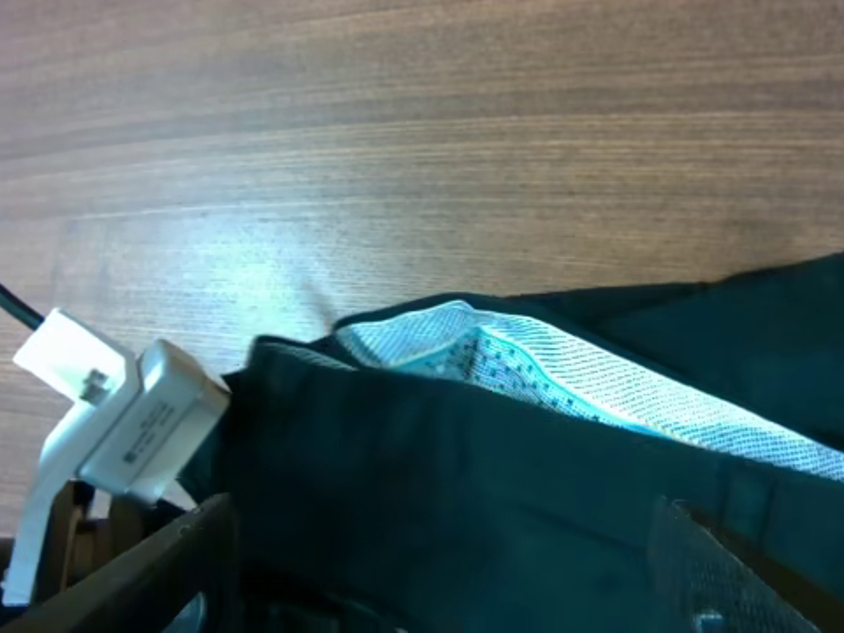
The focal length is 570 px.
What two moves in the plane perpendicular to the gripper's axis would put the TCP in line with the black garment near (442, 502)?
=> 8 mm left, then 102 mm down
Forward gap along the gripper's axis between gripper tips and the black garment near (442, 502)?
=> approximately 116 mm
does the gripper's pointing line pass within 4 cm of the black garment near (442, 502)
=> no
